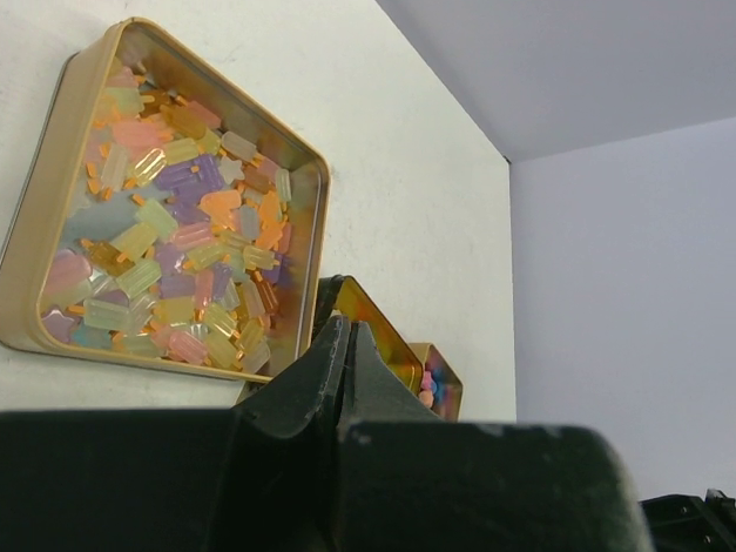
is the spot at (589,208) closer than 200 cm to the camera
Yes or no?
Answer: yes
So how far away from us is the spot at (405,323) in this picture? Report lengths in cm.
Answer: Looks like 58.1 cm.
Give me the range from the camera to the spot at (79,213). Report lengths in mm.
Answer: The spot at (79,213) sits about 257 mm away.
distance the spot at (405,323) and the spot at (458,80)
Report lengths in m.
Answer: Estimated: 0.435 m.
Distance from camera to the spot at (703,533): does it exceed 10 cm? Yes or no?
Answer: yes
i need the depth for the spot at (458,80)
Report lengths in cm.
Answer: The camera is 76.1 cm from the spot at (458,80).
